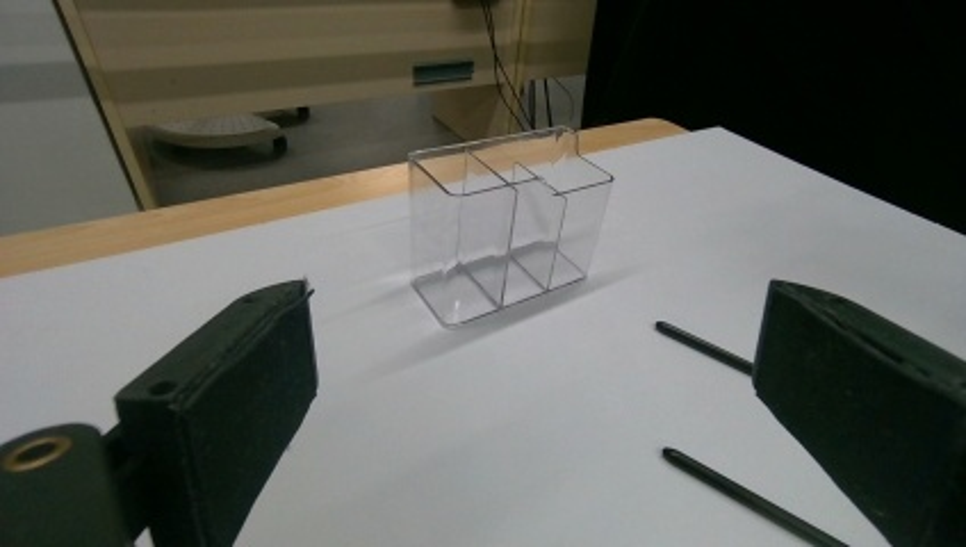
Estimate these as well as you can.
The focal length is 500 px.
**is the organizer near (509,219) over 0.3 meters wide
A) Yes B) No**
B)

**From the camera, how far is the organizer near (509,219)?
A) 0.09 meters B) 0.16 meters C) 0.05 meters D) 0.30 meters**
D)

